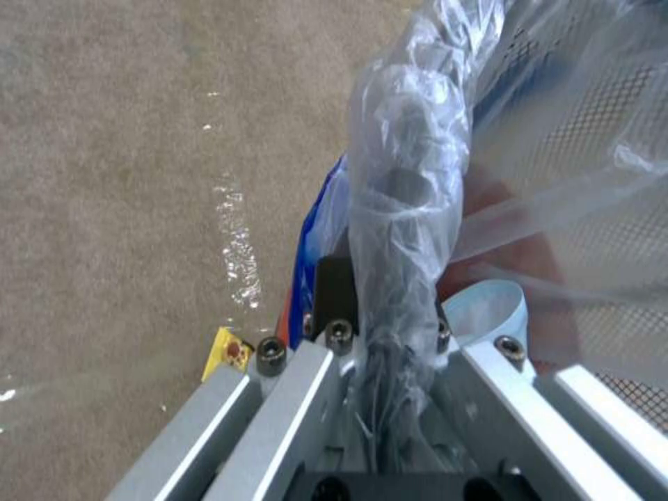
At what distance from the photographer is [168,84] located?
0.553 m

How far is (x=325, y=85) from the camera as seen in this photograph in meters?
0.685

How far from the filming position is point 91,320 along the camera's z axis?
39.9cm

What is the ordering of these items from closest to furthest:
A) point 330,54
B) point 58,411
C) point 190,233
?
point 58,411, point 190,233, point 330,54

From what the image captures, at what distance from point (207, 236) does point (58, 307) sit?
0.180 meters

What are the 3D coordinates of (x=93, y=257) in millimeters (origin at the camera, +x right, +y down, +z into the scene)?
(-301, 8, 423)

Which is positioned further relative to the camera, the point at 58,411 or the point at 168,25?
the point at 168,25

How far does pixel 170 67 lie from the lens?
22.36 inches

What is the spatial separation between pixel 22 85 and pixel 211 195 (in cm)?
27.5

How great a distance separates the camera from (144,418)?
38.4 cm

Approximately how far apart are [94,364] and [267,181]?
0.298 m

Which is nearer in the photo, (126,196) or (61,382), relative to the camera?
(61,382)

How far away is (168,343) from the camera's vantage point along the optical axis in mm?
419

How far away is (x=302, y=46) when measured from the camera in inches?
27.72

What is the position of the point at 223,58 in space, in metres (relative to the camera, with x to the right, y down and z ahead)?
(-0.202, -0.260, 0.616)

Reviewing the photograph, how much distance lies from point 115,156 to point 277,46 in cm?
34.8

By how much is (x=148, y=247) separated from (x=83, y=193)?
10.0cm

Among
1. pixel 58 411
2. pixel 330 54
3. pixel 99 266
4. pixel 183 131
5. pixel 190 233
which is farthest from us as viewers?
pixel 330 54

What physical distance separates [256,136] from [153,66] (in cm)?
18.6

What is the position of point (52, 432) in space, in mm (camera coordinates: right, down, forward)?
(-293, 144, 351)

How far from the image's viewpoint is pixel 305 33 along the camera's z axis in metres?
0.722

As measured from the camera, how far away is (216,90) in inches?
23.02

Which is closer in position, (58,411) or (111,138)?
(58,411)
